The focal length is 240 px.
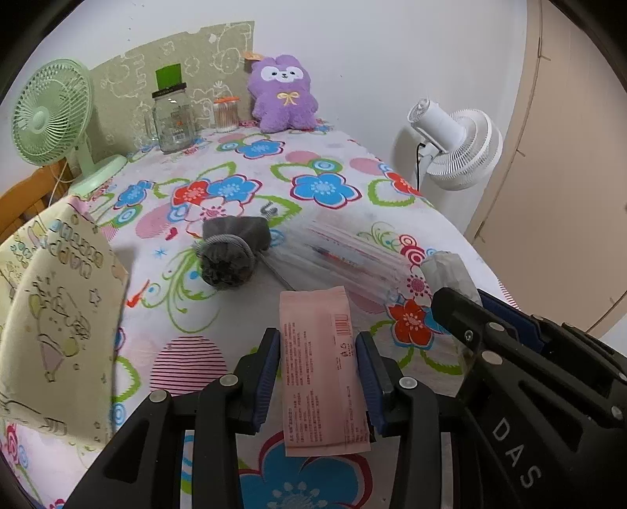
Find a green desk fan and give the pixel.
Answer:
(50, 118)

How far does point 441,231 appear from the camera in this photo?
231 mm

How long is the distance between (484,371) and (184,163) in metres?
0.444

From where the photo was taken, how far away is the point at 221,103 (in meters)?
0.383

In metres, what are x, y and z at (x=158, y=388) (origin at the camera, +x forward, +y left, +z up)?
(0.120, 0.103, -0.075)

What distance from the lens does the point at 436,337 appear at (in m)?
0.153

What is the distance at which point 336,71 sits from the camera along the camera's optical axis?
0.464 meters

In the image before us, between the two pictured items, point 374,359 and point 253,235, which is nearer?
point 374,359

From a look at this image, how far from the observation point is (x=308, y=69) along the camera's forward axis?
44.3 centimetres

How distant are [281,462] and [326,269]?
136 mm

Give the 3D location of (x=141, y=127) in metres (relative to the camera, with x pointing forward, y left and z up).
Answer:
(0.396, 0.434, 0.365)

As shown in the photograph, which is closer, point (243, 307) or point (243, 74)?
point (243, 307)

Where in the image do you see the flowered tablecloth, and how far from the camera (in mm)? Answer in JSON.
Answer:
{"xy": [250, 183], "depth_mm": 276}

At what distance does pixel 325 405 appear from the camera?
0.098 m

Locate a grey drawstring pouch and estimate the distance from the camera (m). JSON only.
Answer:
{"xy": [232, 254], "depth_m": 0.152}

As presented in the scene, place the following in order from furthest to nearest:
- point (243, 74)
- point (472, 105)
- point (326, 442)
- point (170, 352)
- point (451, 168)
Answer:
point (472, 105), point (451, 168), point (243, 74), point (170, 352), point (326, 442)

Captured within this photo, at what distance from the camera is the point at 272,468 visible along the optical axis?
9.8 centimetres

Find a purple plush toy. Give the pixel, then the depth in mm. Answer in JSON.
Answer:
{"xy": [284, 91], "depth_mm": 379}

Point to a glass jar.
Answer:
(173, 118)

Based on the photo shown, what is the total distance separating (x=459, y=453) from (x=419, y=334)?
11.1 cm

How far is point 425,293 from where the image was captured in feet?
0.586

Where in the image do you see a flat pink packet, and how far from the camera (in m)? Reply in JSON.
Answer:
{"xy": [319, 363], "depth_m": 0.110}

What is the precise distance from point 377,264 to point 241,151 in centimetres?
31.5
